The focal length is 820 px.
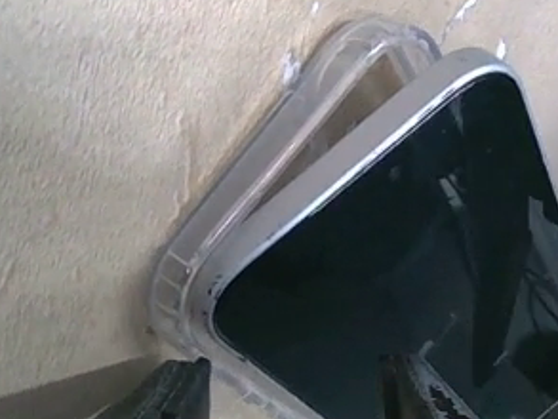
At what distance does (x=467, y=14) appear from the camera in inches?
7.16

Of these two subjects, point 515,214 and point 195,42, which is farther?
point 515,214

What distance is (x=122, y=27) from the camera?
124mm

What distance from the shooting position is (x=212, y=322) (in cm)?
13.8

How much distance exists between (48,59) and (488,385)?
125 mm

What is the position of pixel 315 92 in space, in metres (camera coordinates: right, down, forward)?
(0.007, -0.022, 0.154)

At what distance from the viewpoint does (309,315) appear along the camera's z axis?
150 mm

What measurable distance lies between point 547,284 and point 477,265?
0.088 feet

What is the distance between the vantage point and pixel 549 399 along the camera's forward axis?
0.206m

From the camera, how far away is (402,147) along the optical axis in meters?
0.145

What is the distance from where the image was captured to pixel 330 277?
0.149 m

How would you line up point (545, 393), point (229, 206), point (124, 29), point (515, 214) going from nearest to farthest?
1. point (124, 29)
2. point (229, 206)
3. point (515, 214)
4. point (545, 393)

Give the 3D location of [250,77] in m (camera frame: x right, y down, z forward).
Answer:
(-0.005, -0.023, 0.144)

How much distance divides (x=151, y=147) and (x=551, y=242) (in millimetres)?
96

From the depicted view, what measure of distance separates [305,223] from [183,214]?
0.071ft

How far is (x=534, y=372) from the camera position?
7.79 inches

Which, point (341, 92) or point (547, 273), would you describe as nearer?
point (341, 92)

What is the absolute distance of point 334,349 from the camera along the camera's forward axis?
157 mm

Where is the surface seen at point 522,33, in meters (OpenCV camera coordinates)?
(0.061, -0.044, 0.201)

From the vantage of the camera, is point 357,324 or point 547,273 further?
point 547,273

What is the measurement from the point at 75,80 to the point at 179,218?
33mm

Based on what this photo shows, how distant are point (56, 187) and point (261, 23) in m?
0.045

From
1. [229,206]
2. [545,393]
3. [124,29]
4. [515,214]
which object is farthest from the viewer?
[545,393]
